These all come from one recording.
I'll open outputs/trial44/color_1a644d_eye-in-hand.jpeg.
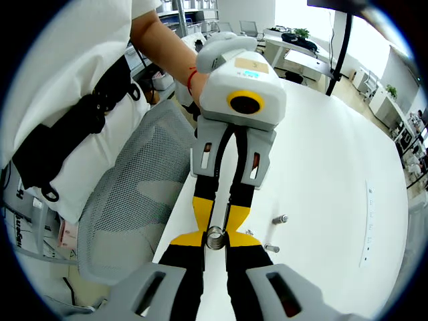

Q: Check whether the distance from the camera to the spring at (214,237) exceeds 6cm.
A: Yep.
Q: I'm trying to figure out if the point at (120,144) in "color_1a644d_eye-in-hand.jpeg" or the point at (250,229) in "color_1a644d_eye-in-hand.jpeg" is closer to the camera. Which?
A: point at (120,144) in "color_1a644d_eye-in-hand.jpeg"
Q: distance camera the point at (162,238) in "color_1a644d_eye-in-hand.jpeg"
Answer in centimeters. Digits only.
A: 26.8
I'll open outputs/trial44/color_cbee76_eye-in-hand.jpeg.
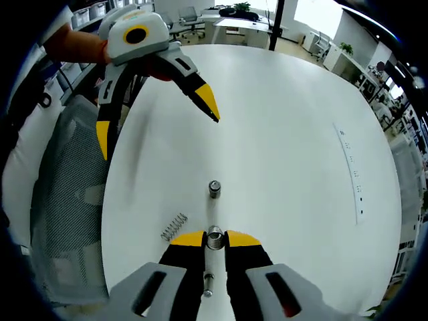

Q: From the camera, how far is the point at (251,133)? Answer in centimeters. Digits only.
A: 26.8
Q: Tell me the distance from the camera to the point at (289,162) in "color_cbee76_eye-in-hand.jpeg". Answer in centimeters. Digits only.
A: 24.5
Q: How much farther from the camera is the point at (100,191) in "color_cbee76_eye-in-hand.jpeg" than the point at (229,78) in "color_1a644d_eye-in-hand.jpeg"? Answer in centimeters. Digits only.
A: 14.8
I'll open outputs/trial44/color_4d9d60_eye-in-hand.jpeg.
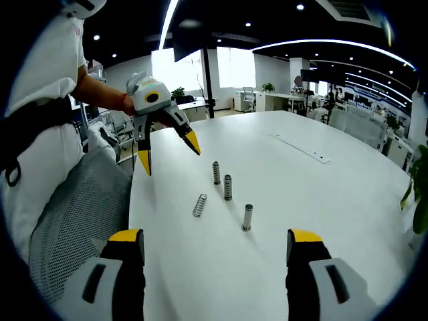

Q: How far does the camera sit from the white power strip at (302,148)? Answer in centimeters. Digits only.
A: 46.4
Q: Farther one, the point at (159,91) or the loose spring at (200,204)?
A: loose spring at (200,204)
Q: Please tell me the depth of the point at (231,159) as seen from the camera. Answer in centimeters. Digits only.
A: 42.9
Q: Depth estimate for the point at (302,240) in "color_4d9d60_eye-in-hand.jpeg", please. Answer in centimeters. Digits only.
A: 7.8
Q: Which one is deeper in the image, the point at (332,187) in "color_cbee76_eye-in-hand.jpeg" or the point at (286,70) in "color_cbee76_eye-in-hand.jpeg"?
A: point at (286,70) in "color_cbee76_eye-in-hand.jpeg"
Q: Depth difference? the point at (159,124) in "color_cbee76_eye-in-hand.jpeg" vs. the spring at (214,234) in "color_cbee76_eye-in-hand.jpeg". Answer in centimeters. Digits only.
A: 16.6
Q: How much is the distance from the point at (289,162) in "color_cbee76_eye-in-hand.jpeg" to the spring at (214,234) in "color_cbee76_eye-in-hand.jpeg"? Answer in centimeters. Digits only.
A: 20.7
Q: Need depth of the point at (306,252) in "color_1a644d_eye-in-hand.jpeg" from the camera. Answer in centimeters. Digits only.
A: 22.5
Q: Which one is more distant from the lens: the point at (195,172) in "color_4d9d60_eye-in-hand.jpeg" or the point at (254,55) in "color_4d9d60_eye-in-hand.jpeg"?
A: point at (254,55) in "color_4d9d60_eye-in-hand.jpeg"
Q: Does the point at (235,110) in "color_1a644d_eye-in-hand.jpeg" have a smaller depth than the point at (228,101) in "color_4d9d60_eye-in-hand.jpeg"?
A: Yep.
